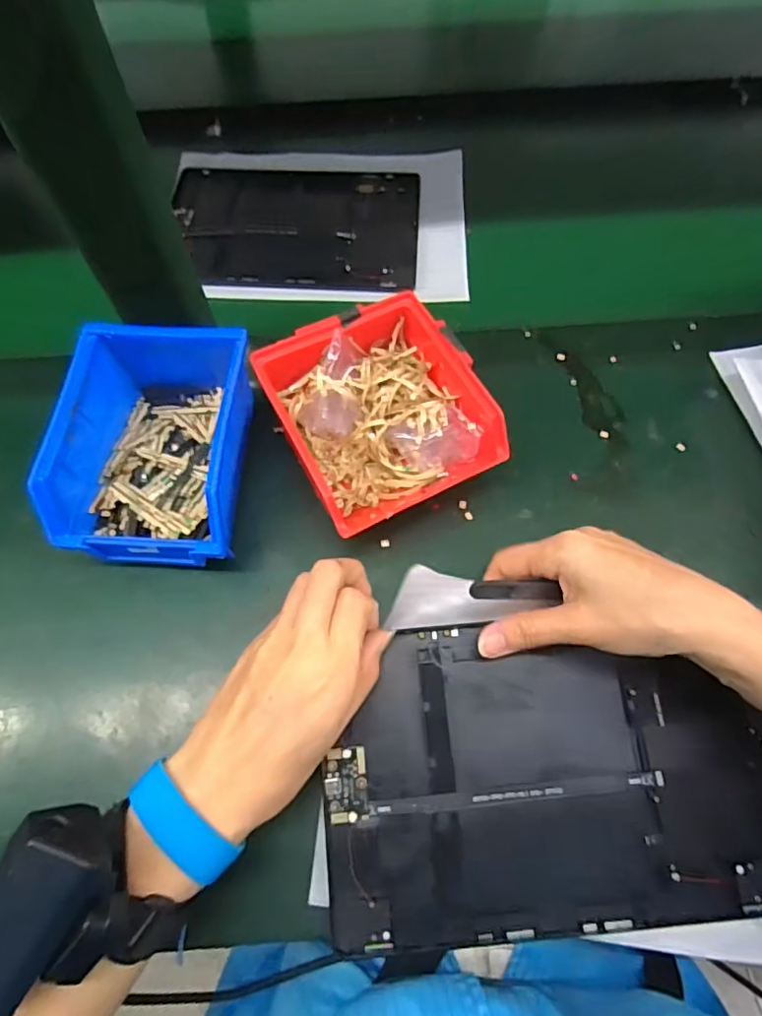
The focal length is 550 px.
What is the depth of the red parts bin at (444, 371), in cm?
36.6
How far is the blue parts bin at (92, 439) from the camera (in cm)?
35.7
